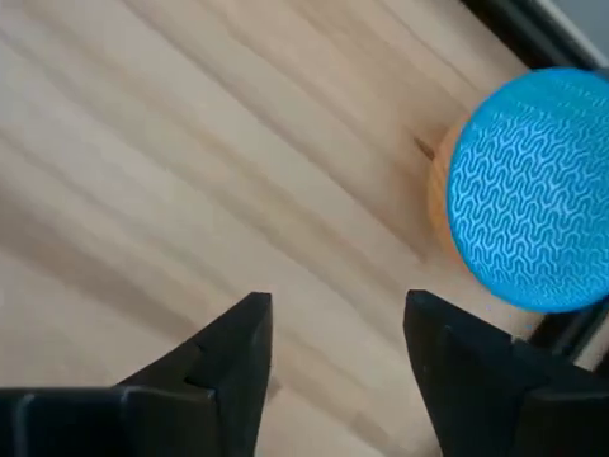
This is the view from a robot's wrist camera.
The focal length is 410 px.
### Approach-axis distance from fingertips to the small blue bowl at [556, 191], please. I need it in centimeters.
10.0 centimeters.

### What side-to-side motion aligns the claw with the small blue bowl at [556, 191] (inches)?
Right: 4.5 inches.

